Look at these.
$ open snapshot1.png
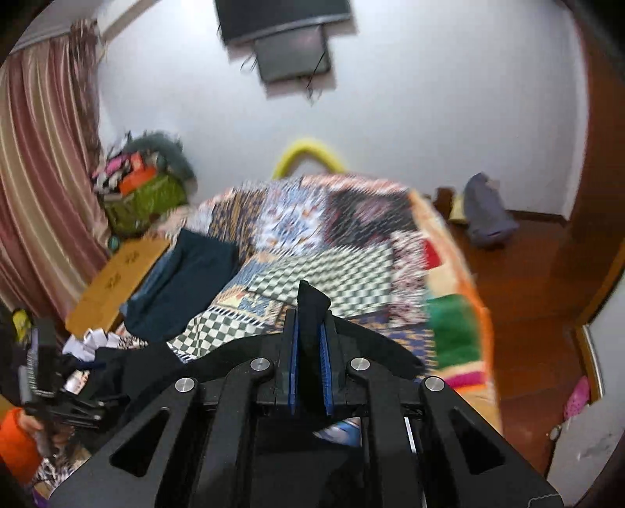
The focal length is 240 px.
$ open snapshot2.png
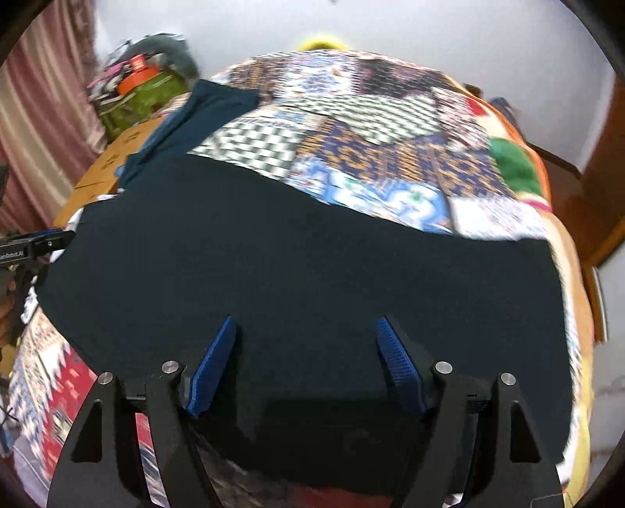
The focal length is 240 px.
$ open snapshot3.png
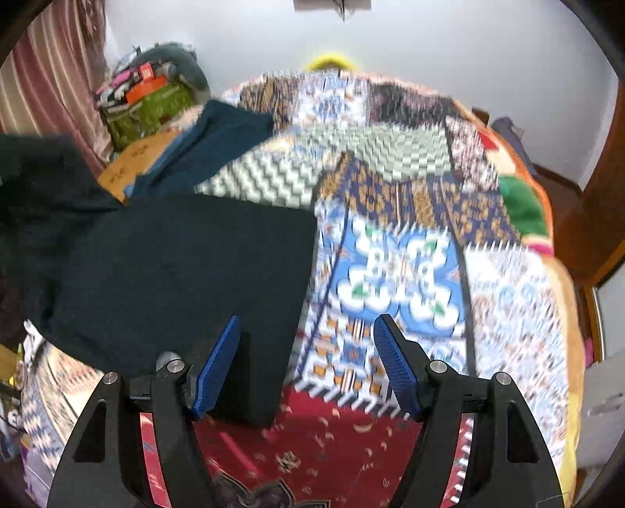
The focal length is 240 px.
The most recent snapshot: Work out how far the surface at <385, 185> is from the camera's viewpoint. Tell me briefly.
34.1 centimeters from the camera.
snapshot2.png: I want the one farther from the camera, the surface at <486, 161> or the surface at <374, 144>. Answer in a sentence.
The surface at <374, 144> sits farther back.
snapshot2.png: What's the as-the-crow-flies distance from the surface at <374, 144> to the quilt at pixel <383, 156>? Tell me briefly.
3.9 centimeters or so.
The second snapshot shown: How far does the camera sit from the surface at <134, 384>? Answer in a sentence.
It's roughly 6.2 centimeters from the lens.
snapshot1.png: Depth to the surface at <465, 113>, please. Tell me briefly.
97.8 centimeters, roughly.
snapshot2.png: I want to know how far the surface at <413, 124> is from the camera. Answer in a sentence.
It's 34.0 centimeters away.
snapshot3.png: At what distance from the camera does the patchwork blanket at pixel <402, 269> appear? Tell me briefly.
22.4 centimeters, roughly.
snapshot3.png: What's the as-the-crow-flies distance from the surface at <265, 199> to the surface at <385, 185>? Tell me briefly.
18.4 centimeters or so.
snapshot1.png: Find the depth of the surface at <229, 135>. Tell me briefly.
138.1 centimeters from the camera.
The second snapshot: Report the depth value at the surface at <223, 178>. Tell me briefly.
About 20.9 centimeters from the camera.
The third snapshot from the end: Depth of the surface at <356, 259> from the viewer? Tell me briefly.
53.4 centimeters or so.
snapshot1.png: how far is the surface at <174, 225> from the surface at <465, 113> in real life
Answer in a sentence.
It comes to 168.1 centimeters.
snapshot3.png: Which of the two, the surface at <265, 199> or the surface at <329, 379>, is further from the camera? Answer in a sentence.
My answer is the surface at <265, 199>.
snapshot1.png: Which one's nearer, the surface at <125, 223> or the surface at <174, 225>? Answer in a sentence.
The surface at <174, 225> is the nearer one.
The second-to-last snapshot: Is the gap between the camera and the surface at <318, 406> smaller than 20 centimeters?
yes
